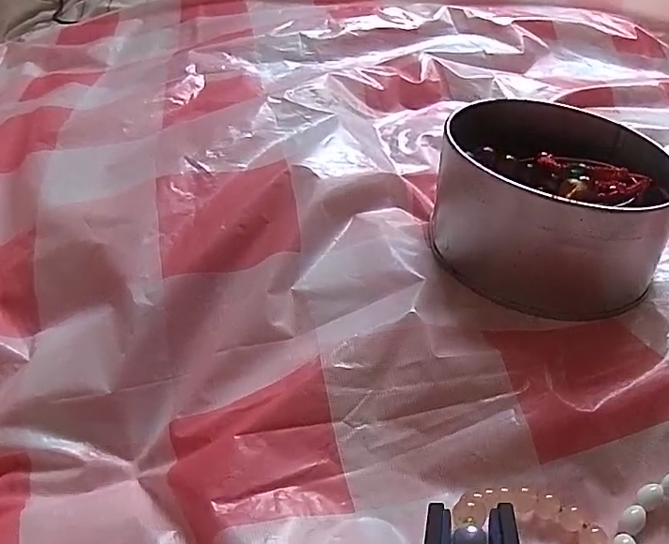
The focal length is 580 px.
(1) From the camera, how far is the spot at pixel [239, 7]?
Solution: 17.8 inches
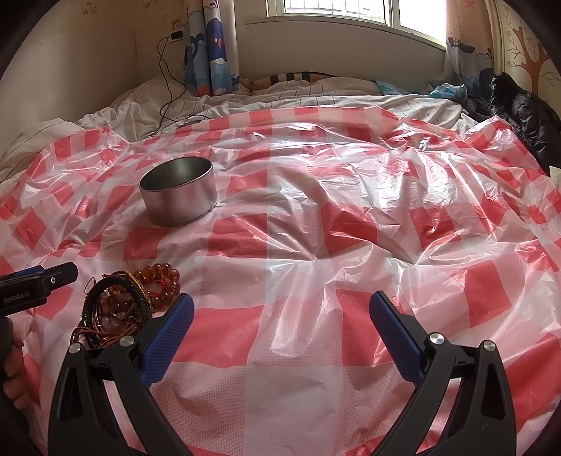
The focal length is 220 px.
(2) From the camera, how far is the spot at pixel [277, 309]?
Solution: 5.4 inches
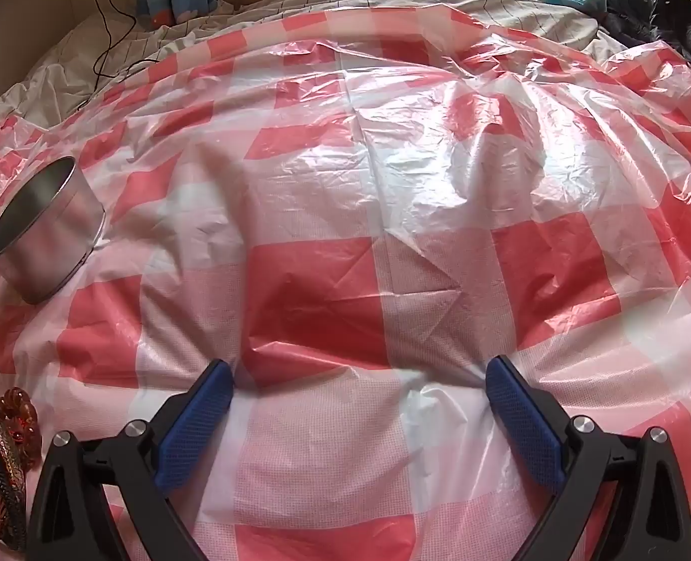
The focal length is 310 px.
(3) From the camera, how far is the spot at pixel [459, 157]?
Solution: 5.2 inches
